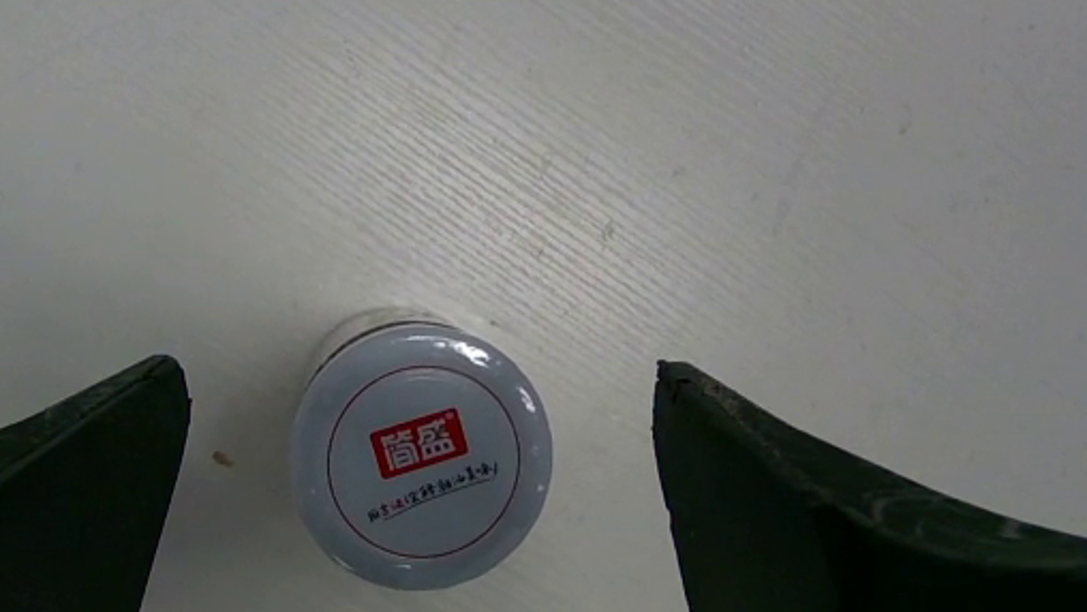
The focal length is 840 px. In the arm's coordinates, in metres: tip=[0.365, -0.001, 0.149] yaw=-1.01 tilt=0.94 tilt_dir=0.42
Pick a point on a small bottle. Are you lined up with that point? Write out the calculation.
Small bottle: at (422, 437)
Where the gripper would land if lowered vertically: (390, 365)
Error right in the picture ≈ 0.007 m
Error up in the picture ≈ -0.016 m
Picture right, in the arm's axes = (cos(yaw), sin(yaw)) = (cos(-1.01), sin(-1.01)) = (0.532, -0.847)
Picture up, in the arm's axes = (-sin(yaw), cos(yaw)) = (0.847, 0.532)
Move = error right * picture right + error up * picture up = 0.007 * (0.532, -0.847) + (-0.016) * (0.847, 0.532) = (-0.010, -0.014) m
Target = tip + move = (0.365, -0.001) + (-0.010, -0.014) = (0.355, -0.015) m
Distance to move = sqrt((-0.010)^2 + (-0.014)^2) = 0.017 m
Lined up (within 0.02 m)? 0.017 < 0.02, so yes
